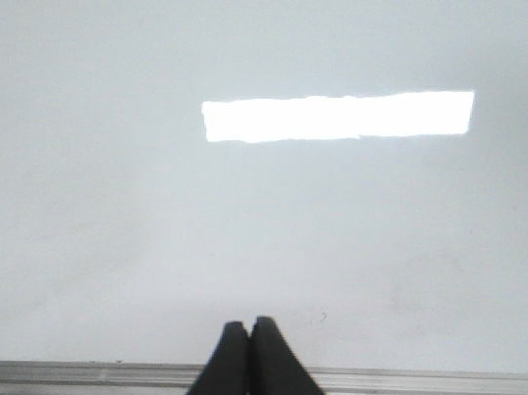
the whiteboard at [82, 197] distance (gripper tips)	187 mm
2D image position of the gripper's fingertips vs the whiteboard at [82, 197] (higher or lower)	lower
